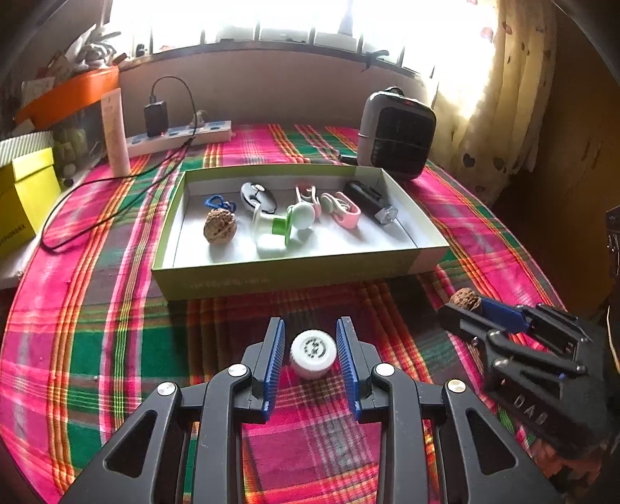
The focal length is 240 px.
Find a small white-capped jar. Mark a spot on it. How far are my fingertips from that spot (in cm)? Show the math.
Where the fingertips would meet: at (309, 325), depth ~ 13.1 cm
Small white-capped jar: at (313, 354), depth ~ 12.8 cm
Ahead = object depth - fingertip depth = 12.8 - 13.1 = -0.3 cm
Right of the fingertips ~ 0.2 cm
Down from the fingertips ~ 1.6 cm
Distance = sqrt(ahead**2 + right**2 + down**2) = sqrt((-0.3)**2 + 0.2**2 + 1.6**2) = 1.6 cm
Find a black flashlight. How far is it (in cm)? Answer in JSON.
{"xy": [370, 202], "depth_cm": 25.0}
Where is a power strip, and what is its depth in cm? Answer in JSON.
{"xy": [182, 136], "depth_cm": 34.4}
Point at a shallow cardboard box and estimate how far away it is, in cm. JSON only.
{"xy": [295, 271], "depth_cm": 16.4}
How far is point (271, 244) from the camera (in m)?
0.211
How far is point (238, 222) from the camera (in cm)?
22.5
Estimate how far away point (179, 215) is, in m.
0.206
